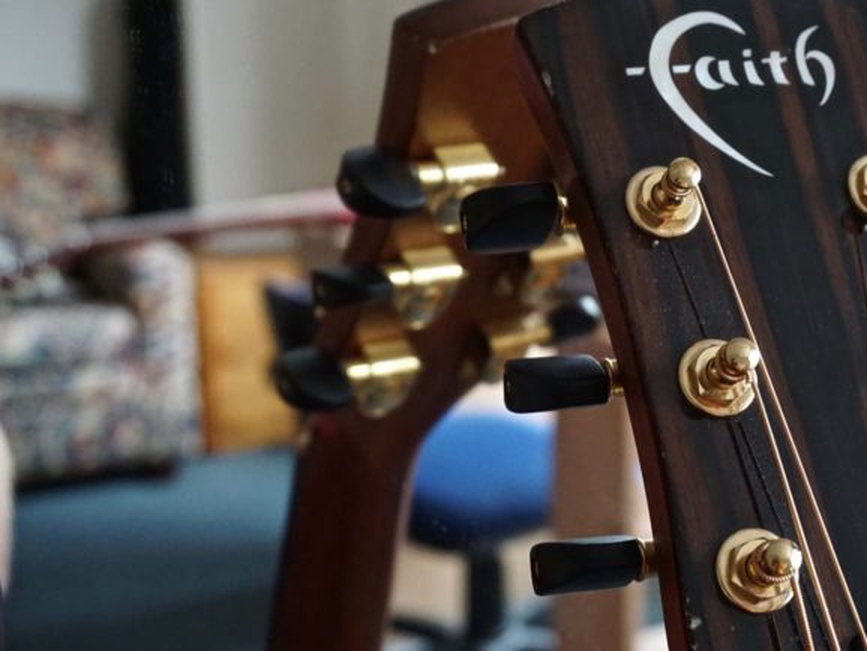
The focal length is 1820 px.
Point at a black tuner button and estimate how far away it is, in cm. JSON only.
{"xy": [590, 564], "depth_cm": 31.6}
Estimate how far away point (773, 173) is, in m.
0.33
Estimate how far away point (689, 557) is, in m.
0.31
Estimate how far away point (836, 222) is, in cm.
33.4
